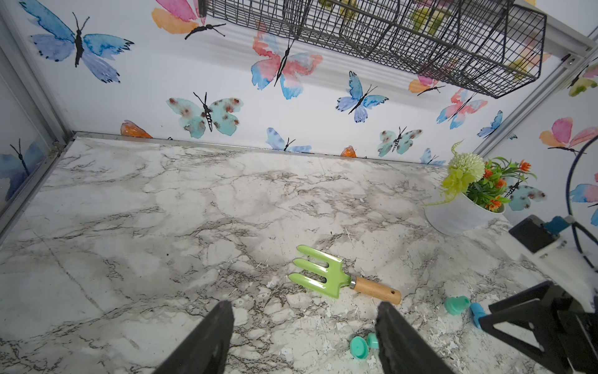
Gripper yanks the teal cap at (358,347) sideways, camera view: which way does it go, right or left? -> left
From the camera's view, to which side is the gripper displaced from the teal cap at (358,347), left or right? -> left
